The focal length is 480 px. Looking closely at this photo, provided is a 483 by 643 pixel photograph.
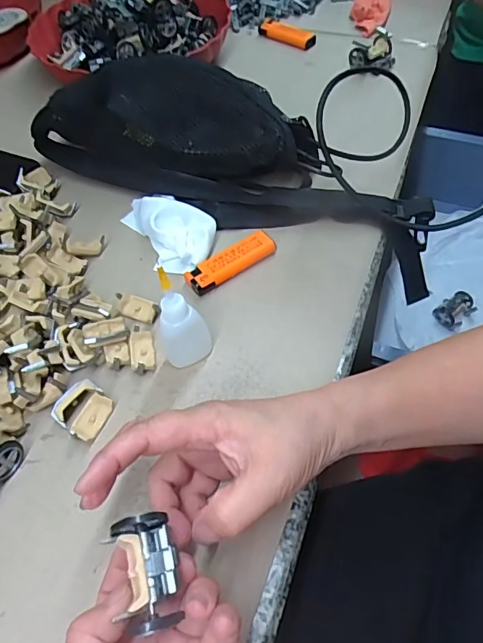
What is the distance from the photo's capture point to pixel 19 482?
1.059 feet

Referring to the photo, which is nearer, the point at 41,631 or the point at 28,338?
the point at 41,631

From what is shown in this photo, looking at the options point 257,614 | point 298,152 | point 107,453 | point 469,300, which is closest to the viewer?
point 107,453

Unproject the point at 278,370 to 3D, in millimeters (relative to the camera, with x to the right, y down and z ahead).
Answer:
(27, 36, 356)

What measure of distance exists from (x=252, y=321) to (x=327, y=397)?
0.375 feet

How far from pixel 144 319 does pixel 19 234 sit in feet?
0.47

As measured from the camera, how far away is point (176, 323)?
32.5cm

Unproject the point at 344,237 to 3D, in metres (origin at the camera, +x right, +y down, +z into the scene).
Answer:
(0.091, -0.074, 0.424)

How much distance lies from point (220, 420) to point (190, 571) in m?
0.07

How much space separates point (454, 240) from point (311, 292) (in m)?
0.46

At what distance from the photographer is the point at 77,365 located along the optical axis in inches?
14.21

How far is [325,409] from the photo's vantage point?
27.6 cm

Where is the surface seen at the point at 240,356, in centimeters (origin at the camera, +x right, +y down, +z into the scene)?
(-0.1, 2.6, 36.5)

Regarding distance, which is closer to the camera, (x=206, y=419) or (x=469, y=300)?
(x=206, y=419)

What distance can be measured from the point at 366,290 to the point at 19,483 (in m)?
0.29

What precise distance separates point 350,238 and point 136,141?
21.3cm

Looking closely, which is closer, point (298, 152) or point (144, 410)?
point (144, 410)

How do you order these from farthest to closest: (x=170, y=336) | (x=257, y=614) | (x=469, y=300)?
(x=469, y=300) → (x=170, y=336) → (x=257, y=614)

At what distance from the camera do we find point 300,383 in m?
0.35

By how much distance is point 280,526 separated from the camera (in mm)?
297

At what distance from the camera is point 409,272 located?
0.50 m

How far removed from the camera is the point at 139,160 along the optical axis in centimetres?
44.8

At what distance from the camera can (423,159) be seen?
0.74 metres
